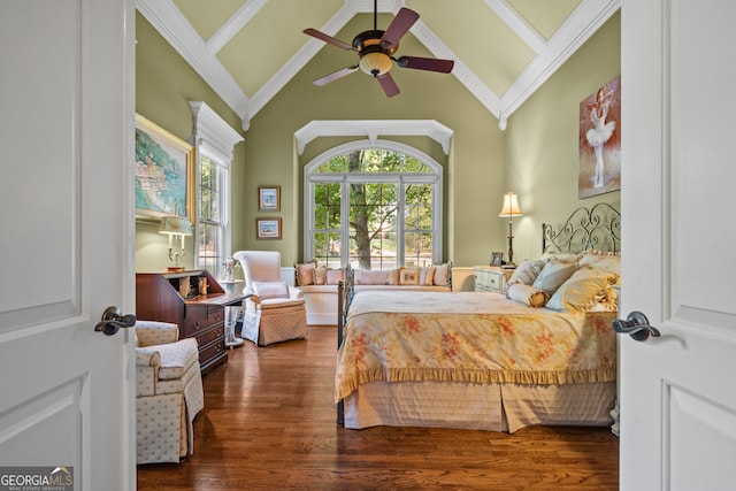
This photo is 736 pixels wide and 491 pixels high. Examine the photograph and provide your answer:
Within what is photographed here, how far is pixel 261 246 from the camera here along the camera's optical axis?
5.62m

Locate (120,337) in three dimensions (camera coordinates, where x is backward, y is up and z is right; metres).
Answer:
(-1.02, -0.26, -0.70)

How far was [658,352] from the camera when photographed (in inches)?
34.1

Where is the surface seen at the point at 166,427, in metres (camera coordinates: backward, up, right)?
(-1.94, -0.97, -1.08)

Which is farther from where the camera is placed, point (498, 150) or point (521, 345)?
point (498, 150)

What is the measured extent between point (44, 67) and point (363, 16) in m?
5.62

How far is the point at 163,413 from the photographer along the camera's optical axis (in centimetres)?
194

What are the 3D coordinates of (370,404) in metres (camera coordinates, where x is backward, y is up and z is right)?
(-2.34, -1.02, 0.02)

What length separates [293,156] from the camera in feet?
18.6

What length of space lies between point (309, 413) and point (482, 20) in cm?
459

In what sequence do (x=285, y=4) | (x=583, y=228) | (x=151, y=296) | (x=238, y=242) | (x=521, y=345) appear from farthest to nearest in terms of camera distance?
1. (x=238, y=242)
2. (x=285, y=4)
3. (x=583, y=228)
4. (x=151, y=296)
5. (x=521, y=345)

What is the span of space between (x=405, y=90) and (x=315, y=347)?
4022mm

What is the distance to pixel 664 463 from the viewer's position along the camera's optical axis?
2.78 ft

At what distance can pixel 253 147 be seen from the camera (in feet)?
18.5

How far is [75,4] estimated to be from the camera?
0.87 metres

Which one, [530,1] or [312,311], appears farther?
[312,311]

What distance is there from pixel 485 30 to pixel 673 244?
14.7 feet

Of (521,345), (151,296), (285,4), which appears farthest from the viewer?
(285,4)

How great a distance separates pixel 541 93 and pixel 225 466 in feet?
15.4

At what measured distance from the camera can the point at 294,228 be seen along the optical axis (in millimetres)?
5691

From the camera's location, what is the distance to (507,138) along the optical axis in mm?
5406

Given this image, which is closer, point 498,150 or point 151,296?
point 151,296

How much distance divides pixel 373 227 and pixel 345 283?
111 inches
